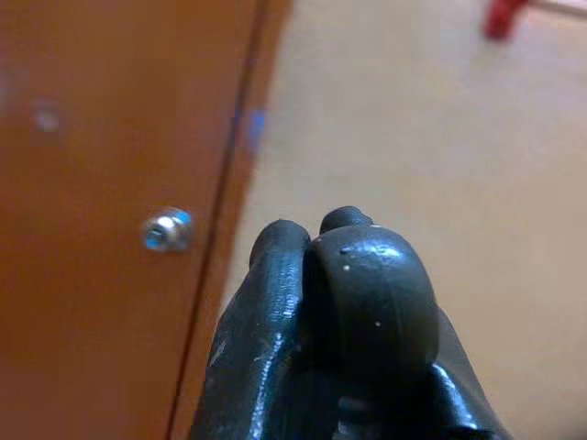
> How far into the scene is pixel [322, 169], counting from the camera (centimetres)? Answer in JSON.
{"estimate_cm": 51.1}
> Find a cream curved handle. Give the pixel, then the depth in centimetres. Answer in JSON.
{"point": null, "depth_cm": null}
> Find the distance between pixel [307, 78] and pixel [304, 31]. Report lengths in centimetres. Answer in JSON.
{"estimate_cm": 6.5}
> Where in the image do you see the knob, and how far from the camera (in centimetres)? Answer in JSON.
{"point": [168, 229], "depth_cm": 53.6}
